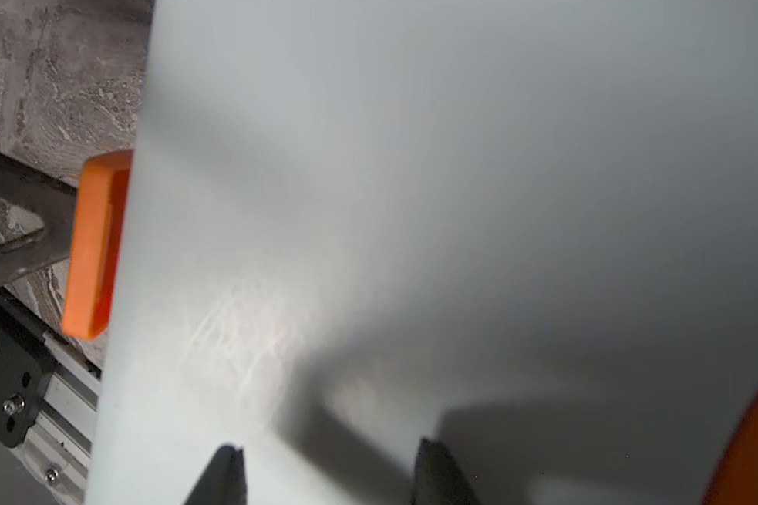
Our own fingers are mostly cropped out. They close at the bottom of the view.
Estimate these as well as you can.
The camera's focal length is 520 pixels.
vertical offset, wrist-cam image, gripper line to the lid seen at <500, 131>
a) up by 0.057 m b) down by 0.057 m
a)
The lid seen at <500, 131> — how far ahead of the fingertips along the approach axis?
0.018 m.
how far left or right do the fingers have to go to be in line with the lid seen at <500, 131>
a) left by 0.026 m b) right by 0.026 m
b)
